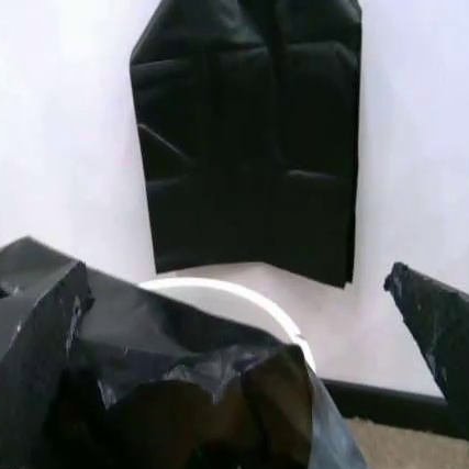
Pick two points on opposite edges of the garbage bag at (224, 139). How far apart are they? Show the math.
Physical size ≈ 29.5 cm
Edges: (140, 137), (357, 143)
Size in pixels = √((357 − 140)² + (143 − 137)²) = 217 px
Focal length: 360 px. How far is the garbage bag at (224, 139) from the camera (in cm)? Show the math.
Depth = focal length × physical size ÷ size in pixels = 360 × 29.5 ÷ 217 = 48.9 cm
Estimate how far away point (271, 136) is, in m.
0.475
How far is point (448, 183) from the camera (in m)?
0.449
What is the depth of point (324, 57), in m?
0.415
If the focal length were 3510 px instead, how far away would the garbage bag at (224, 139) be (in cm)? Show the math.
Depth = focal length × physical size ÷ size in pixels = 3510 × 29.5 ÷ 217 = 477.2 cm
